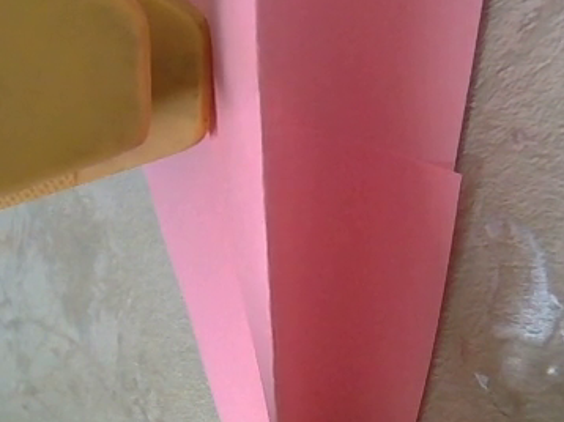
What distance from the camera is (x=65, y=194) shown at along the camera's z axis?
0.19 m

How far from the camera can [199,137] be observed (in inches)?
3.20

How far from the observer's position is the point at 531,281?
68mm

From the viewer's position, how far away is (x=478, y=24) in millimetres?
73

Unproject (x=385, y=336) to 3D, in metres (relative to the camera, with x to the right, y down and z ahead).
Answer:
(0.014, 0.017, 0.082)

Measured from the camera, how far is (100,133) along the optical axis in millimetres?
61

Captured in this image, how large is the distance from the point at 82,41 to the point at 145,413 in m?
0.11

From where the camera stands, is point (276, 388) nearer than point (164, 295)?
Yes

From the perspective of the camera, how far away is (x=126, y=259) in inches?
6.09

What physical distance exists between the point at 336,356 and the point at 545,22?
4.9cm

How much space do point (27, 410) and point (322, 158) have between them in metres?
0.20

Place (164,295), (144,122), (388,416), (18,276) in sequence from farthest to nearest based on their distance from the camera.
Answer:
1. (18,276)
2. (164,295)
3. (388,416)
4. (144,122)

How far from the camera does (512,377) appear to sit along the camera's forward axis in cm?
7.0

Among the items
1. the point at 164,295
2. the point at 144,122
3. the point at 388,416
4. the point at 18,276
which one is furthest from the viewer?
the point at 18,276

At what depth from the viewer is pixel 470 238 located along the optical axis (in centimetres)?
7.4

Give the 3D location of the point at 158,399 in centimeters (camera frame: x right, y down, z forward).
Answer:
(-2.9, 4.4, 14.4)

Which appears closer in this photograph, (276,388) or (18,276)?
(276,388)

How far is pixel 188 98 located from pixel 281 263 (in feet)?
0.09

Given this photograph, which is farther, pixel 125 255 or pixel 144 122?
pixel 125 255

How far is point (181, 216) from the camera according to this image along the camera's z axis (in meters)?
0.13

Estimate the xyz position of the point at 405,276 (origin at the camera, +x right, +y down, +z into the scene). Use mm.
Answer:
(16, 8, 80)
